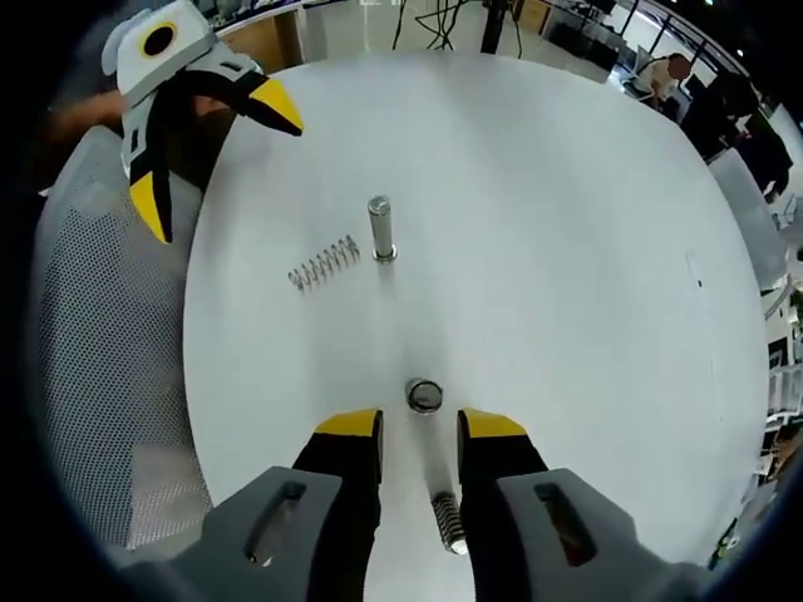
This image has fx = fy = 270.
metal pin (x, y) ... (424, 396)
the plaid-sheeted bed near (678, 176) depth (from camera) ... can't see any plaid-sheeted bed
